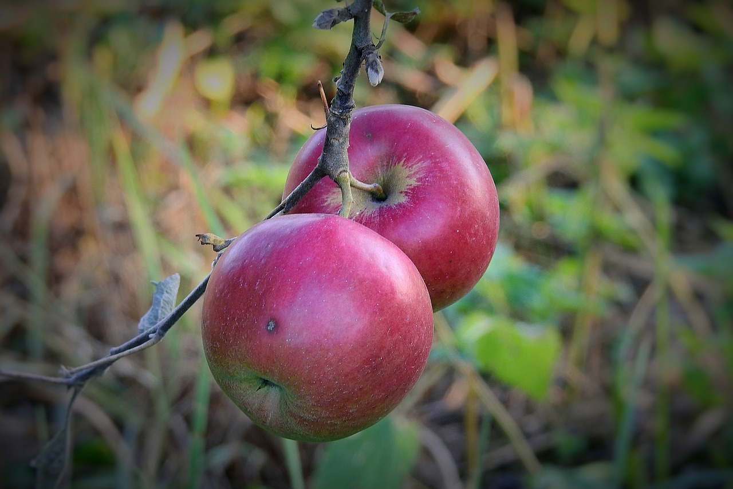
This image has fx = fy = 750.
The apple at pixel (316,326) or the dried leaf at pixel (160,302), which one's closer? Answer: Looks like the apple.
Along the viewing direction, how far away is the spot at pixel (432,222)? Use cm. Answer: Somewhere near 22.7 centimetres.
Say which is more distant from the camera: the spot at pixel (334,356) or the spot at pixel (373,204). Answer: The spot at pixel (373,204) is more distant.
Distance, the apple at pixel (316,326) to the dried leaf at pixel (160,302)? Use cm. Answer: That's roughly 6.1 centimetres.
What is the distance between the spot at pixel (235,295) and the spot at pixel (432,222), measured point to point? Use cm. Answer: Just about 6.3 centimetres.
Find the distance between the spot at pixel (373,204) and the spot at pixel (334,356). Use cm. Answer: About 5.7 centimetres, straight-line.
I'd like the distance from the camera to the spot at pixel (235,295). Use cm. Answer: It's about 20.8 centimetres away.
